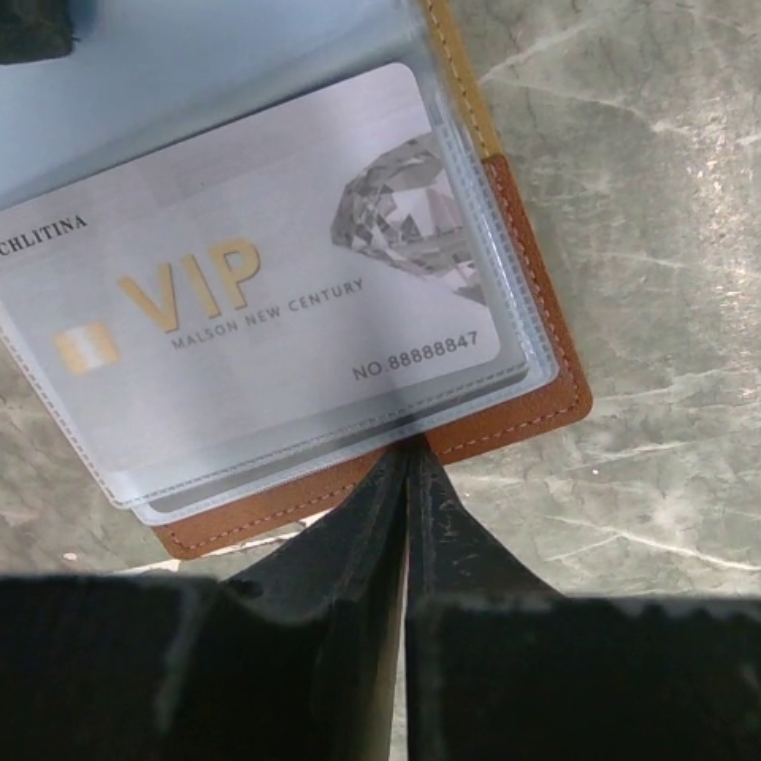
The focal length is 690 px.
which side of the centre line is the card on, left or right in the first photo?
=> left
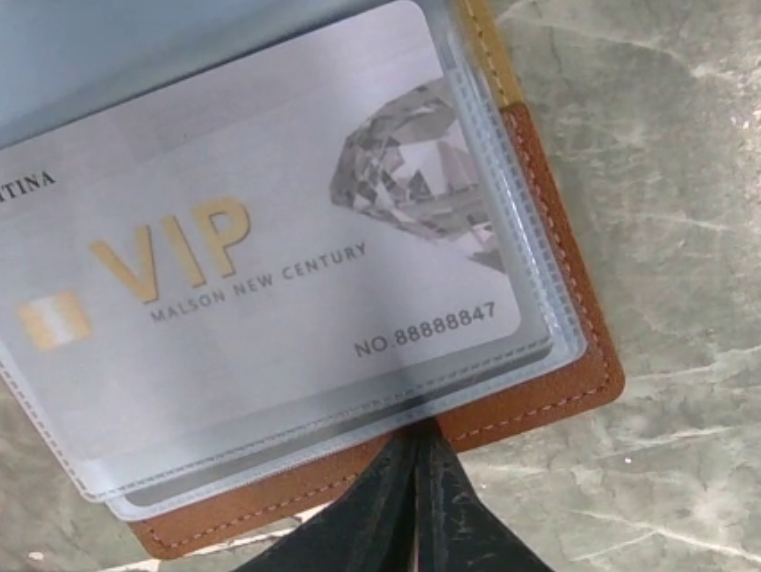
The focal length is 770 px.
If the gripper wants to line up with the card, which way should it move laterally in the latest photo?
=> left
